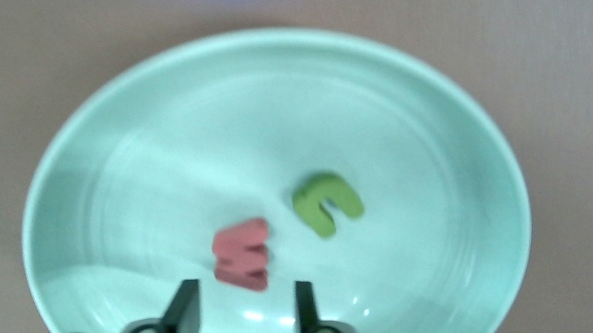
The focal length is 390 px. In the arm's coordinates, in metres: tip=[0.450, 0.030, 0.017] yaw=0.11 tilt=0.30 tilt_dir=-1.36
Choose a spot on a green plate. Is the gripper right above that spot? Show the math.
Green plate: at (199, 143)
Where the gripper would land: (249, 282)
Gap right in the image ~ -0.017 m
Gap up in the image ~ 0.067 m
Image right, in the arm's axes = (cos(yaw), sin(yaw)) = (cos(0.11), sin(0.11)) = (0.994, 0.110)
Image up, in the arm's axes = (-sin(yaw), cos(yaw)) = (-0.110, 0.994)
Move = gap right * image right + gap up * image up = -0.017 * (0.994, 0.110) + 0.067 * (-0.110, 0.994) = (-0.024, 0.065) m
Goal = tip + move = (0.450, 0.030) + (-0.024, 0.065) = (0.426, 0.095) m
Distance to move = sqrt((-0.024)**2 + 0.065**2) = 0.069 m
Lined up (within 0.02 m)? 0.069 >= 0.02, so no
